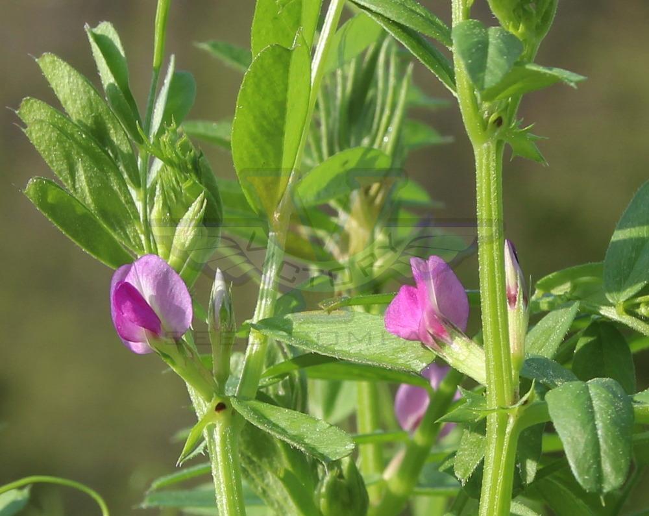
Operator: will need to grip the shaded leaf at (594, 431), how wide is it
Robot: 0.7 centimetres
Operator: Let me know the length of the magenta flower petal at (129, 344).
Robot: 1.0 centimetres
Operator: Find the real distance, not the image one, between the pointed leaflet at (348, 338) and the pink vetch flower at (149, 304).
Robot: 2.4 centimetres
